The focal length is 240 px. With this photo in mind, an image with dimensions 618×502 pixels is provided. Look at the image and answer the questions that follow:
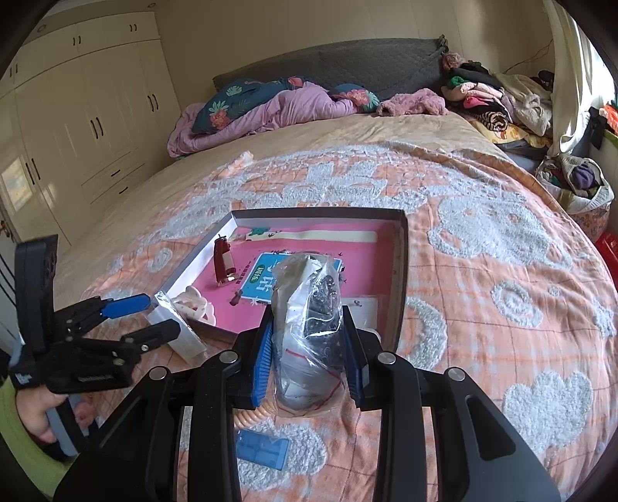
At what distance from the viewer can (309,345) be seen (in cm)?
9.3

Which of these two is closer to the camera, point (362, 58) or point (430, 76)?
point (430, 76)

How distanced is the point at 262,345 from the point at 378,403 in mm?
49

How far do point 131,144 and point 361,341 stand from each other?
2731 millimetres

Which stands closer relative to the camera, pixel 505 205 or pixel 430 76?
pixel 505 205

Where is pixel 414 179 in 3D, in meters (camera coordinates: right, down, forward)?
(0.235, -0.163, 0.463)

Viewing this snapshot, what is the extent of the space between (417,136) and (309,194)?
1.832 ft

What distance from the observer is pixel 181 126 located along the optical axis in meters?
1.413

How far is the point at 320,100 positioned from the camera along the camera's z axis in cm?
123.7

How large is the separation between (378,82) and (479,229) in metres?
1.756

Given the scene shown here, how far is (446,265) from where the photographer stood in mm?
260

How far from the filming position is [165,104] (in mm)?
2008

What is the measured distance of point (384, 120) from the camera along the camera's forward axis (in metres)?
1.018

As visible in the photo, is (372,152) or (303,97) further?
(303,97)

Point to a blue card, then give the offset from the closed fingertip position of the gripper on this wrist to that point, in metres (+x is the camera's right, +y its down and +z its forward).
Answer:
(263, 450), offset (-0.036, 0.121, 0.010)

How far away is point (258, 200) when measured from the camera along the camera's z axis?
498 millimetres

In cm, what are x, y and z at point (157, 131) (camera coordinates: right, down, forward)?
(-168.4, -137.5, 202.1)

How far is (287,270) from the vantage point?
0.368ft
